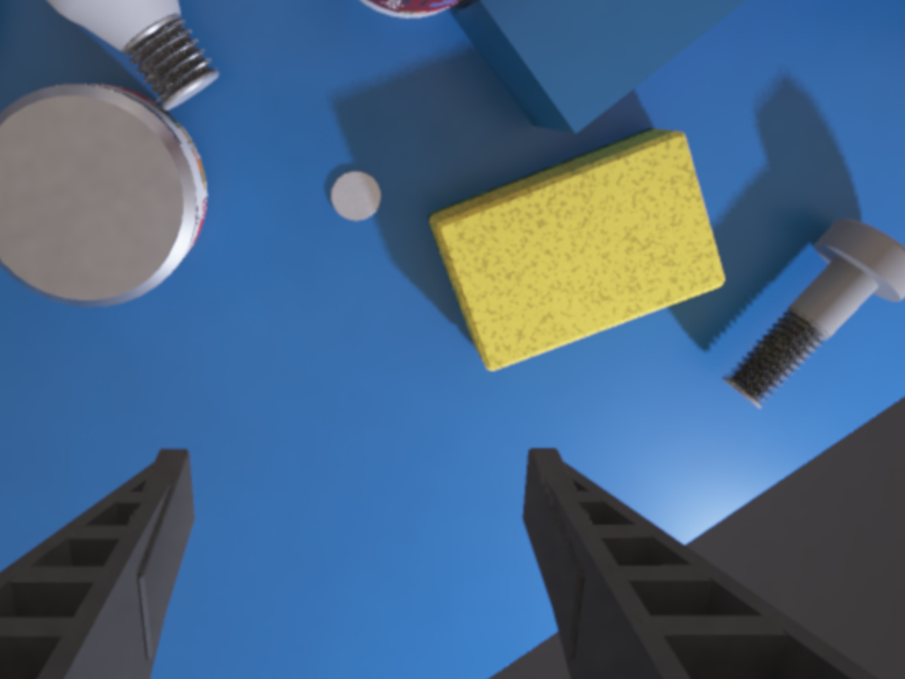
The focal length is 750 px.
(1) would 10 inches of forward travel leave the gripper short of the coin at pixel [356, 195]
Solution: no
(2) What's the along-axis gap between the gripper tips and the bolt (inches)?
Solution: roughly 7.0 inches
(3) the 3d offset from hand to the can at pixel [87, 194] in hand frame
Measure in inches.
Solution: 3.9 inches left, 0.4 inches up, 6.5 inches forward
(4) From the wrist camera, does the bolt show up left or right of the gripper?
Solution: right
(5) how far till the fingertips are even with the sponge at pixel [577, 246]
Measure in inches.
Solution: roughly 6.9 inches
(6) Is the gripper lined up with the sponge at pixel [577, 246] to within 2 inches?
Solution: no
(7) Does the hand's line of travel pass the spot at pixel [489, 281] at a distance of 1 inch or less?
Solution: no
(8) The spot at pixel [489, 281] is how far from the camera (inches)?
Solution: roughly 11.9 inches
